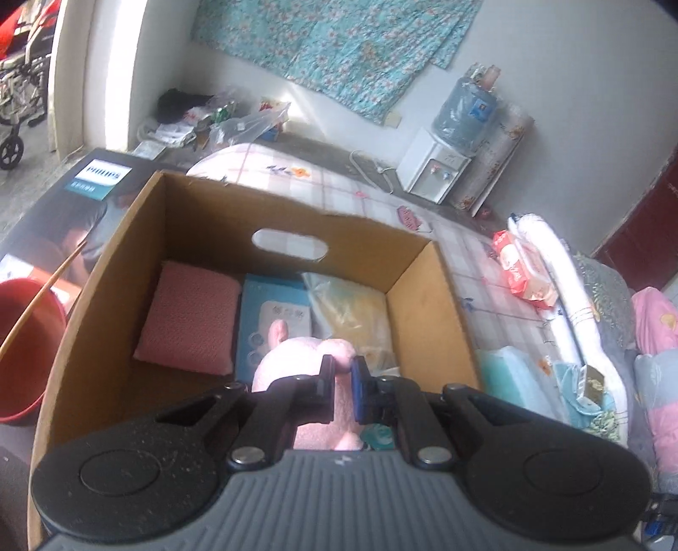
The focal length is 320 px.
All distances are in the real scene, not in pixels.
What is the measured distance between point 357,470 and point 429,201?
1.90m

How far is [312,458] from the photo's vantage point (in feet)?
0.20

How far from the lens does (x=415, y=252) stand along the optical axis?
0.34m

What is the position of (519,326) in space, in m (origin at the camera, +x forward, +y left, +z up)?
(0.507, -0.321, -0.068)

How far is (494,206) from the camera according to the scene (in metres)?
2.03

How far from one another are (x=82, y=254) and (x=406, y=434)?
1.489ft

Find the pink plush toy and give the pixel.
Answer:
[296, 360]

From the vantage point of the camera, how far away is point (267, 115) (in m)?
1.41

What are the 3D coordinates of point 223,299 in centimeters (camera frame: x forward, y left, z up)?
(28.4, 11.2, -1.0)

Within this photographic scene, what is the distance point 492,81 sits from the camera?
4.103 ft

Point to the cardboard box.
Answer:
[428, 309]

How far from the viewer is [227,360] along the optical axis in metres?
0.25

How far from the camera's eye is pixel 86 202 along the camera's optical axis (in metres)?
0.37

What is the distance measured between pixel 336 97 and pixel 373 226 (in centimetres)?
156.0

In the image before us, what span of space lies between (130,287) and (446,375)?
0.890 ft

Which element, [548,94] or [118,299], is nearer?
[118,299]

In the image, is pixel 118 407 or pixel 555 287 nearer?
pixel 118 407

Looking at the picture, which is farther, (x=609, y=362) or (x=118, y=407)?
(x=609, y=362)

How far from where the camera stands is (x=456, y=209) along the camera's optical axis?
188.9cm
